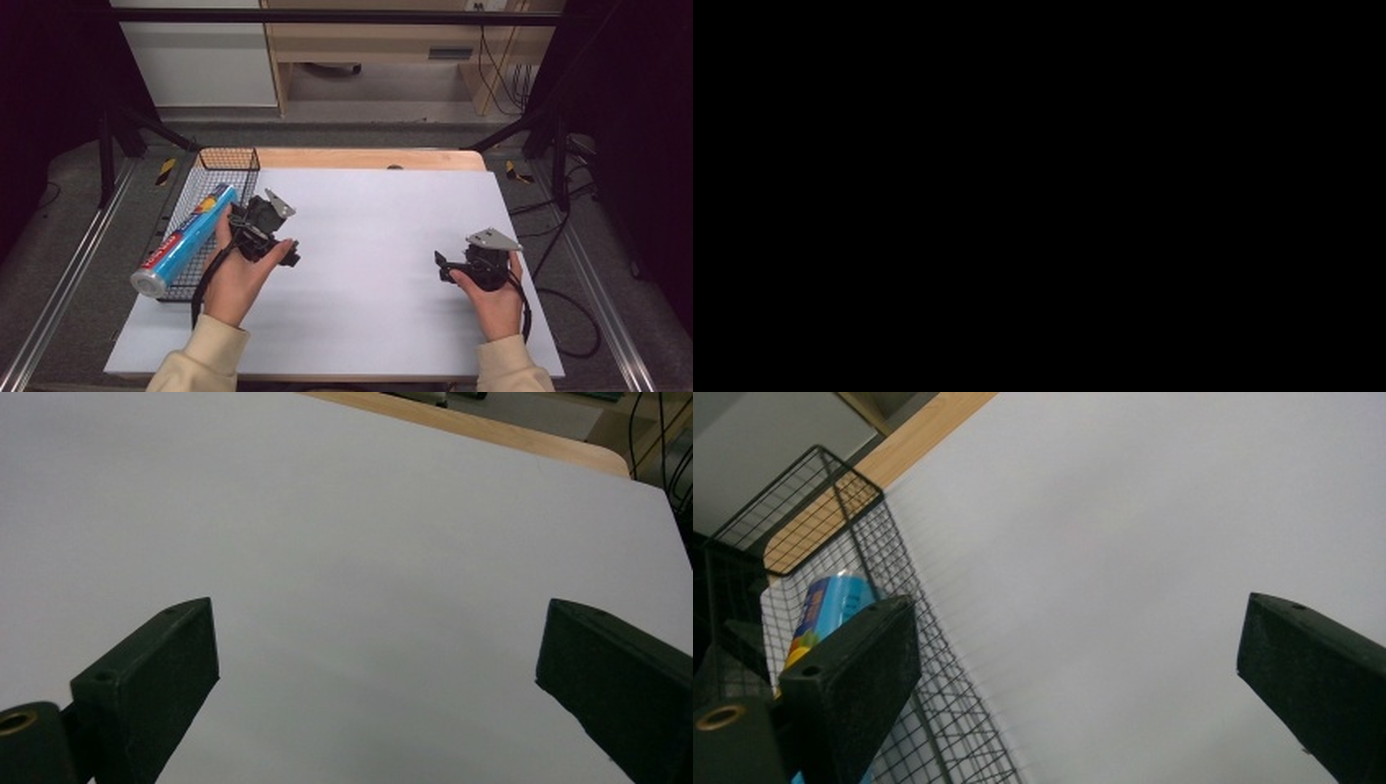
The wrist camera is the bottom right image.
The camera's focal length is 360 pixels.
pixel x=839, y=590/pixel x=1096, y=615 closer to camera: Pixel x=1096, y=615.
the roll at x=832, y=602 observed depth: 28.9 cm.
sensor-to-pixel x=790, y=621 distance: 35.4 cm.
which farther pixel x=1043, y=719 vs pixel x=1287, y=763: Pixel x=1043, y=719.
